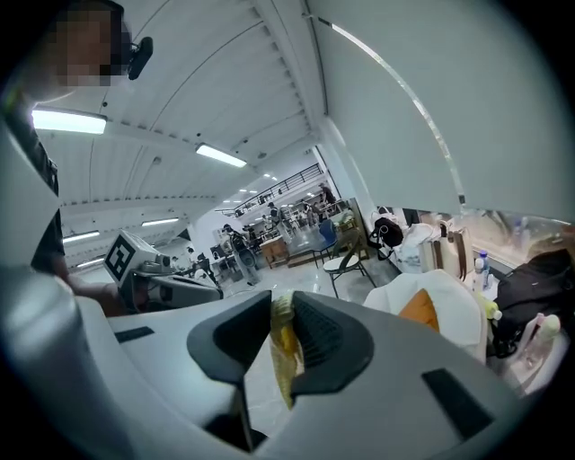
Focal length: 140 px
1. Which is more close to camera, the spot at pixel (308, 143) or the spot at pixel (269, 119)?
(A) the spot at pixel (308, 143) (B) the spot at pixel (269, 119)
(B)
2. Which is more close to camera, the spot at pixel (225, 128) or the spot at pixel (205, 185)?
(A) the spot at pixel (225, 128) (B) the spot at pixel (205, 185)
(A)
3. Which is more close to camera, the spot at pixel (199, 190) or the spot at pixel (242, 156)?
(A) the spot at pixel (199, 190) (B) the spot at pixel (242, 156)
(B)
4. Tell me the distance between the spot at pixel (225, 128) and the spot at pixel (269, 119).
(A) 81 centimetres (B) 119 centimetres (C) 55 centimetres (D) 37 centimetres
(A)
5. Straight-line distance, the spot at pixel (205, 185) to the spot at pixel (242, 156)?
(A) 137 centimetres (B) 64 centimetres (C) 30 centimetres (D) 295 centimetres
(A)
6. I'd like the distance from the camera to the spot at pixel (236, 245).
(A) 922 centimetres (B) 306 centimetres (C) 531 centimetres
(B)
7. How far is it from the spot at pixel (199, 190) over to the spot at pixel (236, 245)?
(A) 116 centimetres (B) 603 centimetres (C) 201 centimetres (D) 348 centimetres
(C)
